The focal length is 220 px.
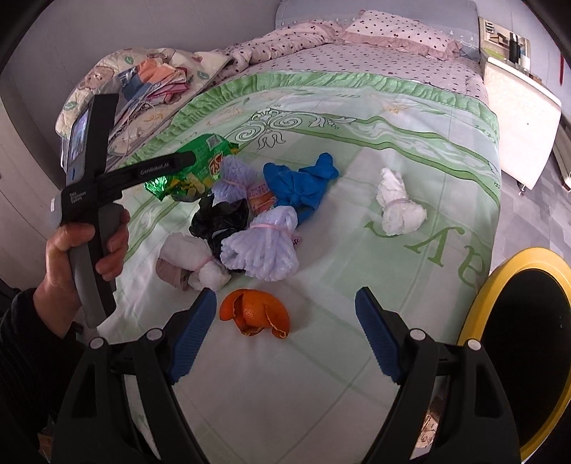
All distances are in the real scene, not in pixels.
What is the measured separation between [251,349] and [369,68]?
0.976 m

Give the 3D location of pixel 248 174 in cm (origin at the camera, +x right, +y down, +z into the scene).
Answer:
(-5.4, -8.1, 30.0)

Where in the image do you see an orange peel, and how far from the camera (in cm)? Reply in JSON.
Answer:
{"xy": [257, 314], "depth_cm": 18.2}

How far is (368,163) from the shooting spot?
301 millimetres

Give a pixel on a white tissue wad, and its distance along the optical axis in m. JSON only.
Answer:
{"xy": [396, 203], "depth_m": 0.208}

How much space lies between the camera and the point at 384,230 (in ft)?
0.735

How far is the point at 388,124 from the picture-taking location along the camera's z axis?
0.342 m

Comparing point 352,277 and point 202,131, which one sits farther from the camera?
point 202,131

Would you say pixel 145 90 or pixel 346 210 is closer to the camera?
pixel 346 210

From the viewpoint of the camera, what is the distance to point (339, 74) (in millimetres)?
612

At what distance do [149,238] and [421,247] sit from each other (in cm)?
40.0

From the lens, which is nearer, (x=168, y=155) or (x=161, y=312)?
(x=168, y=155)

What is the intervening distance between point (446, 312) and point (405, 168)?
0.204m

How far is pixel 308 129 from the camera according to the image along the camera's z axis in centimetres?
40.5

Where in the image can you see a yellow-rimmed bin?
(478,307)

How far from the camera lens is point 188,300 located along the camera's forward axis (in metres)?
0.239

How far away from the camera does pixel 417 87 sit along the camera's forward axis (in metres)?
0.440

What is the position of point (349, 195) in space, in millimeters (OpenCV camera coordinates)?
(82, -47, 273)

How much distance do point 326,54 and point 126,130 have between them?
105.3 cm

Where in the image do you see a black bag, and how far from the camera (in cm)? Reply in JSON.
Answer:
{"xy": [218, 221], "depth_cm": 26.5}

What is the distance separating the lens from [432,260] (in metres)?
0.191
